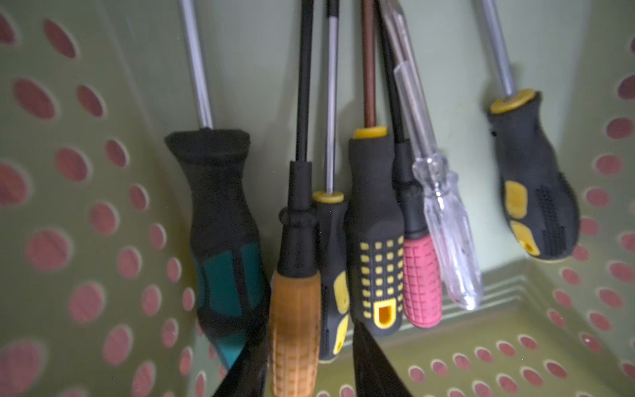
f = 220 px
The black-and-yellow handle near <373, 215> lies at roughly ninety-six millimetres from the camera.
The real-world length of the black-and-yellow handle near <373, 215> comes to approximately ninety-two millimetres.
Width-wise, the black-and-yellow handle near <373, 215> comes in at twenty-six millimetres.
